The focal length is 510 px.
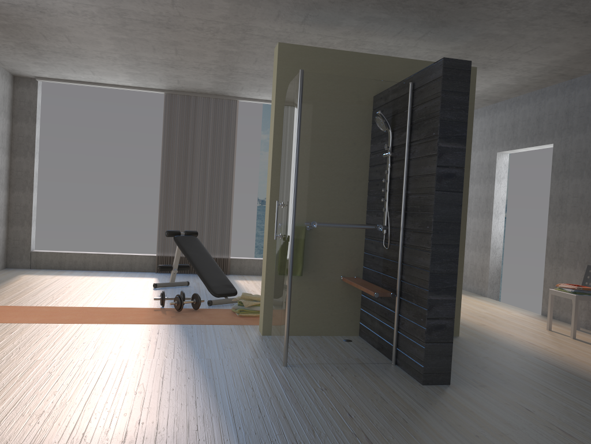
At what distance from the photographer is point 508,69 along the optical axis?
18.5 feet

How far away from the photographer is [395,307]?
3760 millimetres

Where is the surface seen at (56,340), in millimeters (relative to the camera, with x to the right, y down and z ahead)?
(-1838, 907, 3932)

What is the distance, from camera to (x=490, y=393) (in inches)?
130

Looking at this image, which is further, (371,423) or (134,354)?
(134,354)

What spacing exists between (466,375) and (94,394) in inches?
97.1

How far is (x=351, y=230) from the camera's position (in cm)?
367

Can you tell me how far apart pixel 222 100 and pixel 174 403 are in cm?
587

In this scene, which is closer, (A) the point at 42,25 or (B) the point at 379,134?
(B) the point at 379,134

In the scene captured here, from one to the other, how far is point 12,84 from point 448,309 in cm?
688

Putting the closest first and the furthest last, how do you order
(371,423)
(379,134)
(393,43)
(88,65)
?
(371,423), (379,134), (393,43), (88,65)

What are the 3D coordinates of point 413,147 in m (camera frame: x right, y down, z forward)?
(0.85, -0.54, 3.68)

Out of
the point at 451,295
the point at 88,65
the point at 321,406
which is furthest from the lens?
the point at 88,65

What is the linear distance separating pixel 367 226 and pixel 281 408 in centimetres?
144

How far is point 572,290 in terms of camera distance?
5055 mm

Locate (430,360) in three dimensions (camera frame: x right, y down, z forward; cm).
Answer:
(89, 91, 338)

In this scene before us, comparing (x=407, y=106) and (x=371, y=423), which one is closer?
(x=371, y=423)

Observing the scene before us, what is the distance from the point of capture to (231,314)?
5177 mm

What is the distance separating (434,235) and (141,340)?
2.41 meters

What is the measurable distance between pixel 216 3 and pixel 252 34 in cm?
78

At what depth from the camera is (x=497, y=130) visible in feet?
23.7

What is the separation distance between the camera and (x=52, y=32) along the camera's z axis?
17.2 ft

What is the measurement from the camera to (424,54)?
5272mm
